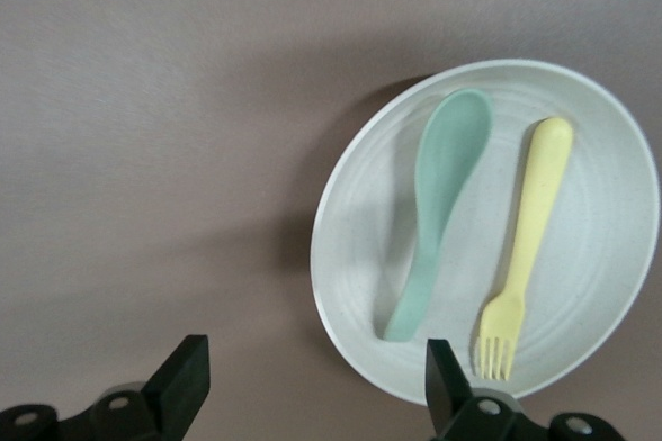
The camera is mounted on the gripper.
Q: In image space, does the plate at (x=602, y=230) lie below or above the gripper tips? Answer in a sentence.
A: In the 2D image, the plate at (x=602, y=230) is above the gripper tips.
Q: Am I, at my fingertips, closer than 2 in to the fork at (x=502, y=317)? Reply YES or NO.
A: NO
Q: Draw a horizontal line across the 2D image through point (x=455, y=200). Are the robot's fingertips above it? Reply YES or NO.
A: NO.
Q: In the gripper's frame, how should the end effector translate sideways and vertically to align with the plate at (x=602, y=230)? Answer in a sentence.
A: It's 6.7 in right and 1.5 in up in the gripper's frame.
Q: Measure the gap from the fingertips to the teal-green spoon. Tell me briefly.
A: Approximately 5.3 in.
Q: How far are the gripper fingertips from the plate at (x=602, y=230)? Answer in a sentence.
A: The plate is 8.0 in away.
